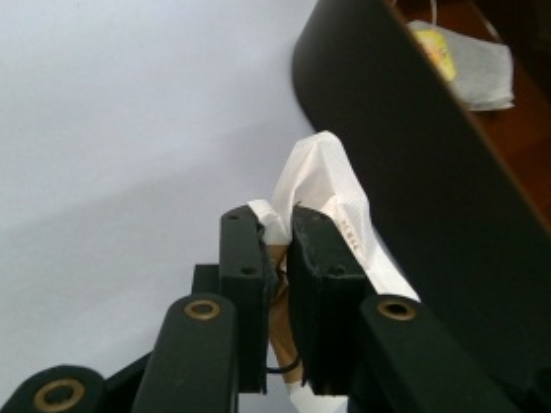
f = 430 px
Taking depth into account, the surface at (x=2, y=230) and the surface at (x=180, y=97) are 0.081 m apart.
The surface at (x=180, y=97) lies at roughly 0.167 m from the camera.
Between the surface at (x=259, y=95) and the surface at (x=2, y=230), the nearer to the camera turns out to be the surface at (x=2, y=230).
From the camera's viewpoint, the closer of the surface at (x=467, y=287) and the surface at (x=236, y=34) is the surface at (x=467, y=287).
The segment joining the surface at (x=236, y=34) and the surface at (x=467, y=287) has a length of 0.135 m.
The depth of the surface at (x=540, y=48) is 0.218 m.
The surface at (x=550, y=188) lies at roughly 0.204 m from the camera.
